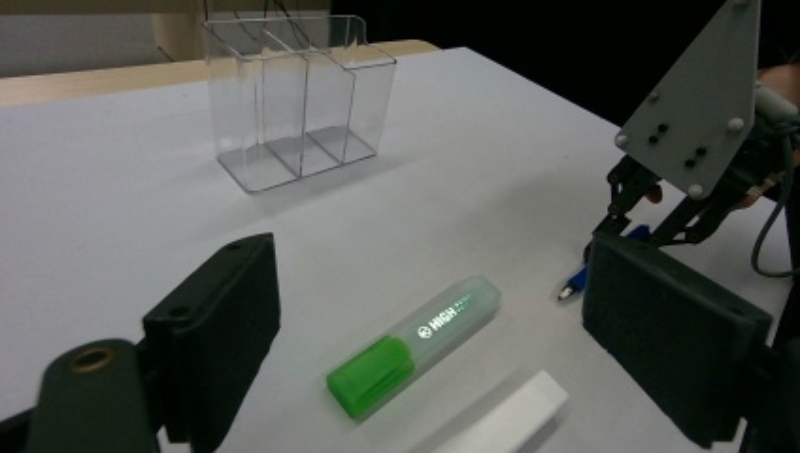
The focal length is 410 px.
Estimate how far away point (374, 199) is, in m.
0.328
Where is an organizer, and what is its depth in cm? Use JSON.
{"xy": [300, 78], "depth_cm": 26.6}
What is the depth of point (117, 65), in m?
1.783
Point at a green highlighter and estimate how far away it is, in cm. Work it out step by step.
Pixel: (370, 378)
Edge pixels: (400, 322), (432, 364)
Apparent size = √((432 − 400)² + (364 − 322)²) = 53 px
Actual size ≈ 2.8 cm
Depth = focal length × actual size / apparent size = 410 × 2.8 / 53 = 21.7 cm
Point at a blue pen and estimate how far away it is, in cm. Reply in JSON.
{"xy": [574, 287], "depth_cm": 29.3}
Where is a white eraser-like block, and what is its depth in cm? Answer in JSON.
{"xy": [517, 418], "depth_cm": 19.2}
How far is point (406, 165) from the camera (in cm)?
37.3
